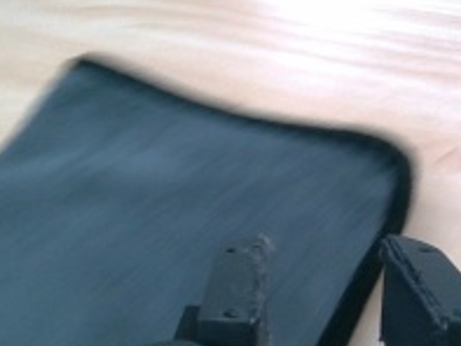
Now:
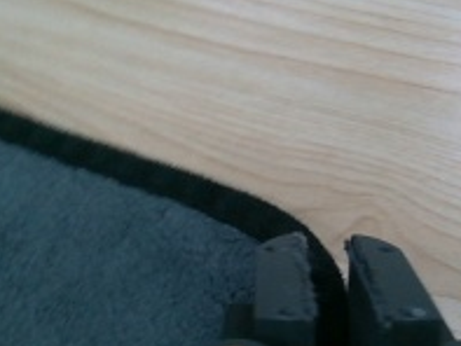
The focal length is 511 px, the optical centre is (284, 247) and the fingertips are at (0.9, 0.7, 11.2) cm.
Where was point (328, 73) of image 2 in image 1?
[422, 75]
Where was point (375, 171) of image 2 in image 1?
[457, 127]
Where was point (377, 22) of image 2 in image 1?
[452, 45]
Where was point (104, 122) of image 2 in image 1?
[279, 105]
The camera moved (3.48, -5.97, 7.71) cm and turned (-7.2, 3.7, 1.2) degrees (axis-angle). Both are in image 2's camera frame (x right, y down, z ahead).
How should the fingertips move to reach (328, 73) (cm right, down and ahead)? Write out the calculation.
Same point in image 1: (422, 75)
Lens distortion: small
Without the rotation = (422, 75) rotated by (7.2, -3.7, -1.2) degrees = (389, 1)
Shift in y = 1 - 73 = -72 px
Pixels from centre = 1 - 247 = -246 px
Depth = (focal length * move down - pixels from centre * move ahead) / shift = (511 * (-5.97) - (-246) * 7.71) / (-72) = (-3050.67 - (-1896.66)) / (-72) = -1154.01 / (-72) = 16.0 cm
Right of the camera = (x - centre x) * depth / focal length = (328 - 284) * 16.0 / 511 = 1.4 cm
Down from the camera = (y - centre y) * depth / focal length = (73 - 247) * 16.0 / 511 = -5.4 cm
From the fingertips = (right, down, depth) - fingertips = (1.4, -5.4, 16.0) - (0.9, 0.7, 11.2) = (0.5, -6.1, 4.8) cm
If I closed now, would that point be between the fingertips? no
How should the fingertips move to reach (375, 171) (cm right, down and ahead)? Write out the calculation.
Same point in image 1: (457, 127)
Lens distortion: small
Without the rotation = (457, 127) rotated by (7.2, -3.7, -1.2) degrees = (424, 57)
Shift in y = 57 - 171 = -114 px
Pixels from centre = 57 - 247 = -190 px
Depth = (focal length * move down - pixels from centre * move ahead) / shift = (511 * (-5.97) - (-190) * 7.71) / (-114) = (-3050.67 - (-1464.9)) / (-114) = -1585.77 / (-114) = 13.9 cm
Right of the camera = (x - centre x) * depth / focal length = (375 - 284) * 13.9 / 511 = 2.5 cm
Down from the camera = (y - centre y) * depth / focal length = (171 - 247) * 13.9 / 511 = -2.1 cm
From the fingertips = (right, down, depth) - fingertips = (2.5, -2.1, 13.9) - (0.9, 0.7, 11.2) = (1.6, -2.8, 2.7) cm
If I closed now, would that point be between the fingertips? no
